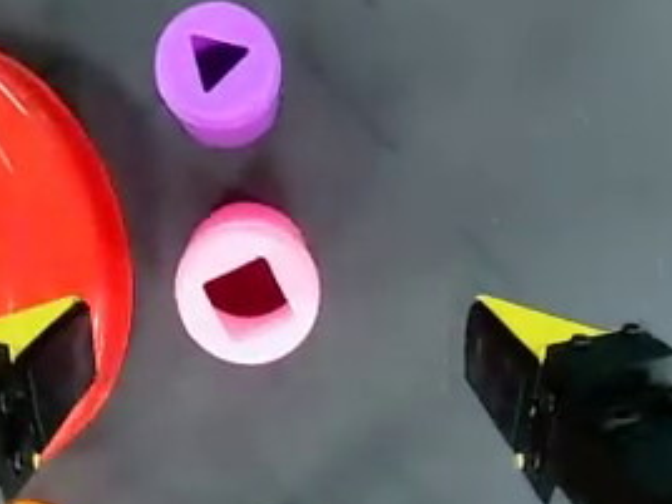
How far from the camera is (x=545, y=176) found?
19.4 cm

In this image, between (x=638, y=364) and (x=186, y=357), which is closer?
(x=638, y=364)

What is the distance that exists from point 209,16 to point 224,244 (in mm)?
56

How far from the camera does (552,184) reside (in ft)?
0.64

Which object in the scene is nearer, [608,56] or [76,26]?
[76,26]

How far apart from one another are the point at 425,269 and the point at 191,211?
85 mm

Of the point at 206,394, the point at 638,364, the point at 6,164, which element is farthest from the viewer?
the point at 206,394

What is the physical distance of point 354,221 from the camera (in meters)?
0.18

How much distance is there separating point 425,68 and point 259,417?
141mm

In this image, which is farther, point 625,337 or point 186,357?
point 186,357

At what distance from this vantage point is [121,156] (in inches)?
6.67

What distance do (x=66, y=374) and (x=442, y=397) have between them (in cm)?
14.4

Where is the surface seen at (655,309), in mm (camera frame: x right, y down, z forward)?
(146, 35, 213)

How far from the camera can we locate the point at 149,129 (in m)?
0.17

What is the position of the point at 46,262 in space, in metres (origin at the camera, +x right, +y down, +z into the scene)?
(-0.088, 0.007, 0.147)

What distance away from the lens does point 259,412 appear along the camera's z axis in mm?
190

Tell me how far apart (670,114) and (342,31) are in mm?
155

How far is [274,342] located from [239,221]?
3.2 centimetres

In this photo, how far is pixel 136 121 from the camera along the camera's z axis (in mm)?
168

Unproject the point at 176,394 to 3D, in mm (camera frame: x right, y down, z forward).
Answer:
(-56, 54, 184)

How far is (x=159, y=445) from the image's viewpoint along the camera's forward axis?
0.610 ft

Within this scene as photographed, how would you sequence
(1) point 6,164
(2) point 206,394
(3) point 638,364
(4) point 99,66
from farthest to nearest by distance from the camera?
(2) point 206,394 > (4) point 99,66 > (1) point 6,164 > (3) point 638,364

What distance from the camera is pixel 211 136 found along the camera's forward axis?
14.7cm
